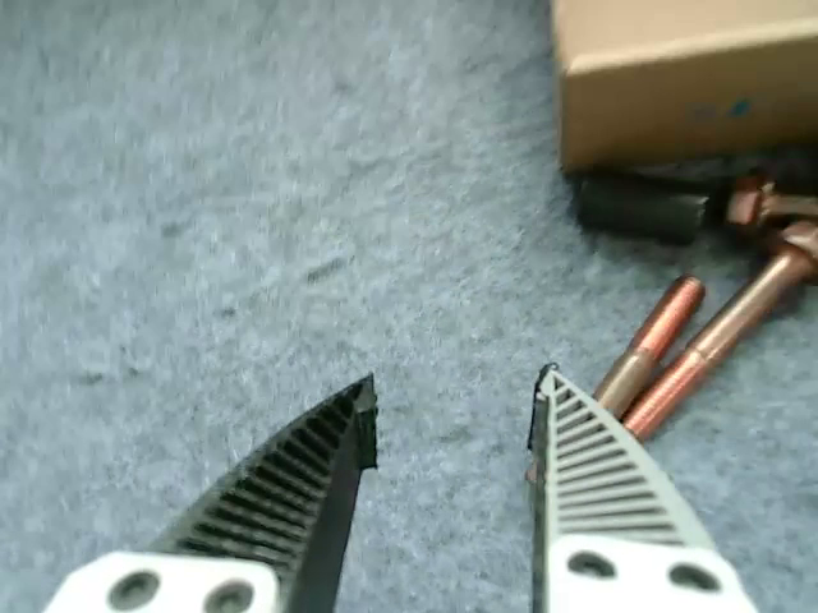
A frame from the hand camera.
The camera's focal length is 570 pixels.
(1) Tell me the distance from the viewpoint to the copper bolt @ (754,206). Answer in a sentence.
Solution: The depth of the copper bolt @ (754,206) is 16 centimetres.
